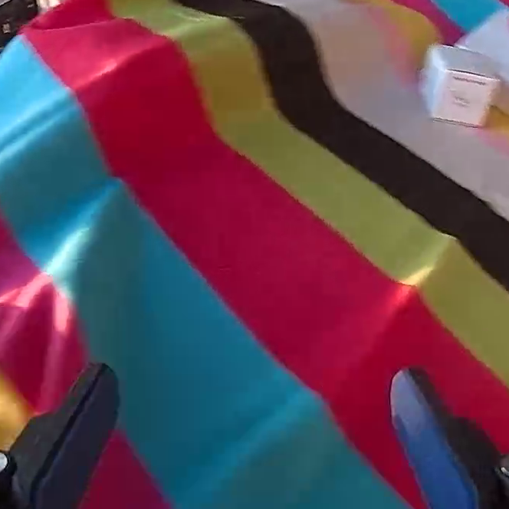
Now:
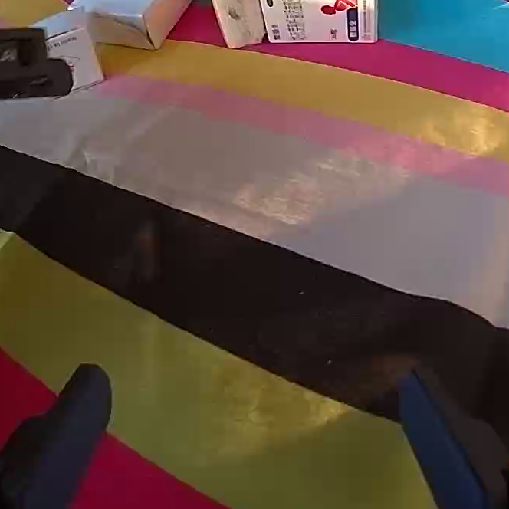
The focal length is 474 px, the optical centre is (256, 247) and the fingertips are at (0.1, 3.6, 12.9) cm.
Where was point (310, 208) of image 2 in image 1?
out of view
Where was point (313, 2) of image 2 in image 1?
out of view
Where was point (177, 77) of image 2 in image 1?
out of view
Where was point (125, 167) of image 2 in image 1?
out of view
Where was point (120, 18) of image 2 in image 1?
[508, 83]
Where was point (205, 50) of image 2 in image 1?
out of view
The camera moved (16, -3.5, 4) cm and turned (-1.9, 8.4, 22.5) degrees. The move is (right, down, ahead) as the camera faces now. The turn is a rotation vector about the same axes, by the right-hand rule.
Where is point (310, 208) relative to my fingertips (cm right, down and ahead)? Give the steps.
Match in image 1: out of view, so can't triangulate
Estimated depth ~ 18.1 cm
Right of the camera = (x - centre x) * depth / focal length = (310 - 256) * 18.1 / 474 = 2.1 cm
Down from the camera = (y - centre y) * depth / focal length = (208 - 247) * 18.1 / 474 = -1.5 cm
From the fingertips = (right, down, depth) - fingertips = (2.1, -1.5, 18.1) - (0.1, 3.6, 12.9) = (2.0, -5.1, 5.2) cm
Between the fingers? no
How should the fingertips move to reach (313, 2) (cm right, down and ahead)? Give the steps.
Match in image 1: out of view, so can't triangulate
Estimated depth ~ 23.7 cm
Right of the camera ~ 3.2 cm
Down from the camera ~ -13.6 cm
From the fingertips = (right, down, depth) - fingertips = (3.2, -13.6, 23.7) - (0.1, 3.6, 12.9) = (3.1, -17.2, 10.8) cm
Between the fingers? no
